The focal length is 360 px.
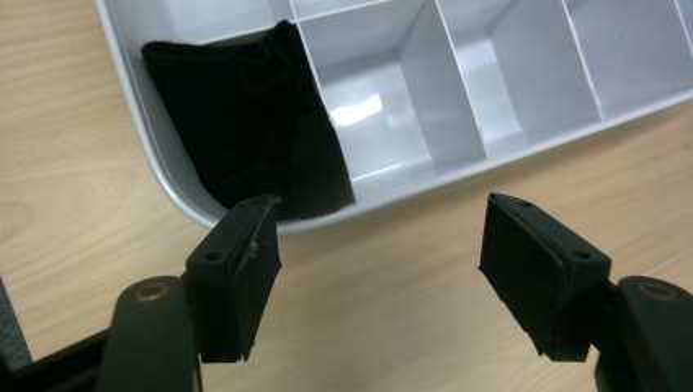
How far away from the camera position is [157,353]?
0.172ft

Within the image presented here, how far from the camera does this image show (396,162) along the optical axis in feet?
0.660

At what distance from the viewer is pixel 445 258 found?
0.209 meters

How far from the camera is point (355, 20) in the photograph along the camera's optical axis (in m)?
0.155

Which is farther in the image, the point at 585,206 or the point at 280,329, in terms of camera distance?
the point at 585,206

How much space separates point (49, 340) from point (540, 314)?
20.9 centimetres

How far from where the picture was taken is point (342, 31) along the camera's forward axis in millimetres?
161

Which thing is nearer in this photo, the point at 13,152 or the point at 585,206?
the point at 13,152

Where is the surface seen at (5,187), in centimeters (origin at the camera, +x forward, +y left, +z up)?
(16.7, 16.2, 0.4)

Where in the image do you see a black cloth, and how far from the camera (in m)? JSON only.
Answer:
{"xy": [244, 123], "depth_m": 0.139}

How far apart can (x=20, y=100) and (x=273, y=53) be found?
0.135 meters

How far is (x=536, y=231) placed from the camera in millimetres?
78

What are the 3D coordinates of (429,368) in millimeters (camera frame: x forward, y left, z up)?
(206, -48, -100)

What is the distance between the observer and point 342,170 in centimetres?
12.9

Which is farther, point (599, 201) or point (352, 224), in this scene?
point (599, 201)

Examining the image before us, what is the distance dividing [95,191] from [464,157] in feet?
0.594

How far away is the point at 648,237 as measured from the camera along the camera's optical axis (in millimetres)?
239

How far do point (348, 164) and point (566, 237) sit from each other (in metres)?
0.133
